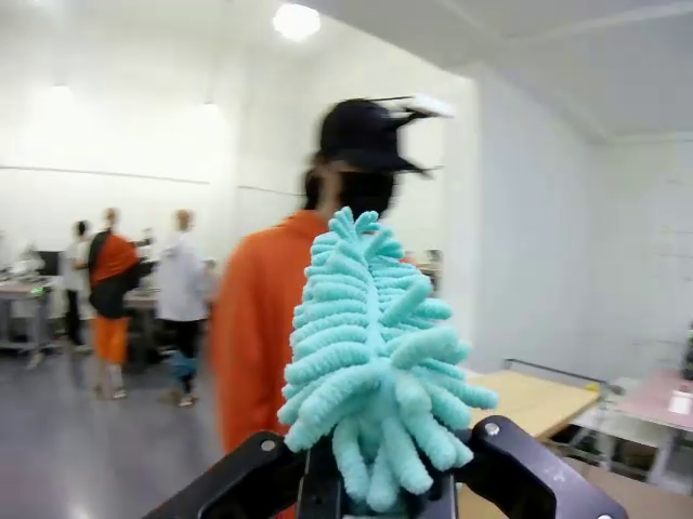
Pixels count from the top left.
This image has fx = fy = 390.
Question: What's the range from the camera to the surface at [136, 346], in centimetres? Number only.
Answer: 418.5

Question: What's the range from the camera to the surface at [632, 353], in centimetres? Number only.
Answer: 272.8

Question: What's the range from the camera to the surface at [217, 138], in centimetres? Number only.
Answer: 607.3

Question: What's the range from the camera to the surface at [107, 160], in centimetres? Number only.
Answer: 516.5

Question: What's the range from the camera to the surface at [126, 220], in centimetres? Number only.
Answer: 552.9

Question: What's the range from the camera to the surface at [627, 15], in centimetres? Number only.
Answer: 116.0

